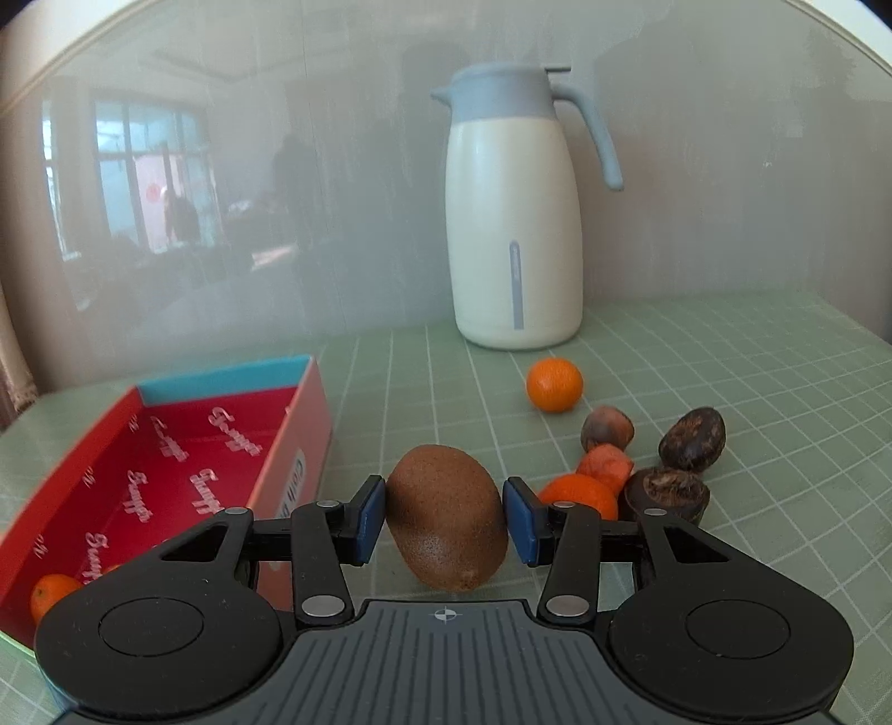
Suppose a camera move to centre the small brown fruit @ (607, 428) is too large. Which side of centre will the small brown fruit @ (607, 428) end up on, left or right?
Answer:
left
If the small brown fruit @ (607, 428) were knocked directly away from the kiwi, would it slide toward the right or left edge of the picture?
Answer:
right
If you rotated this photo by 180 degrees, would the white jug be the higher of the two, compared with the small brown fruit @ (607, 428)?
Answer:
no
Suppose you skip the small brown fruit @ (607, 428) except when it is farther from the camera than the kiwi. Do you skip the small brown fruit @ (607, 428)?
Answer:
no
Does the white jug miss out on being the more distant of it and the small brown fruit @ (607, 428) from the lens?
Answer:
no
